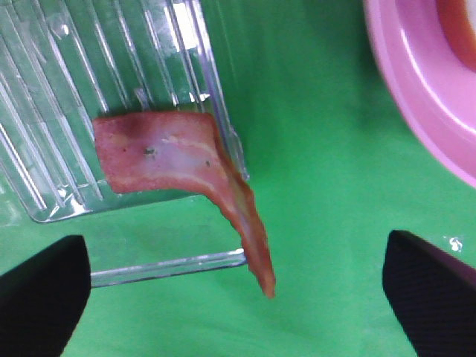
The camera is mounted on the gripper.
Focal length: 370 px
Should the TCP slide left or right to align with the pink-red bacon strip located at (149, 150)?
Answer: left
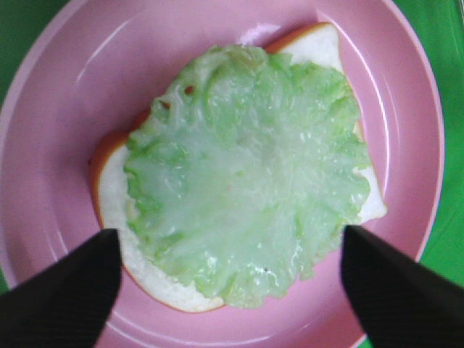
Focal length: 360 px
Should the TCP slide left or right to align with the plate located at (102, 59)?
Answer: left
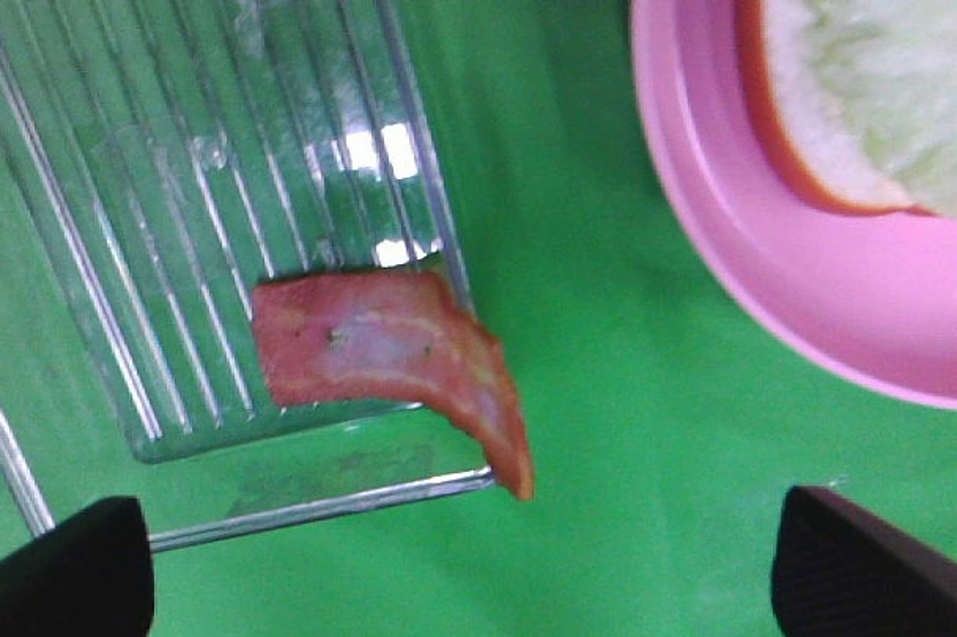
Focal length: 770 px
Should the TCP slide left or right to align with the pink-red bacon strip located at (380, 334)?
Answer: left
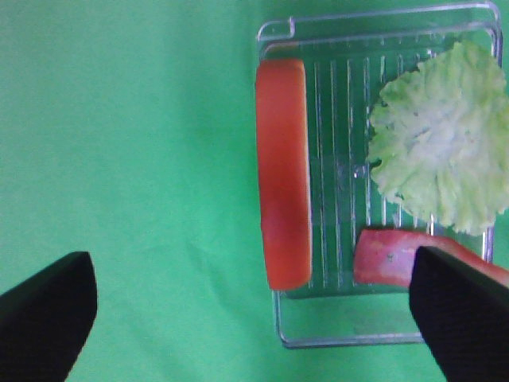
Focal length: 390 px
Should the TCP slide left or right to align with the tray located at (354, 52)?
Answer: right
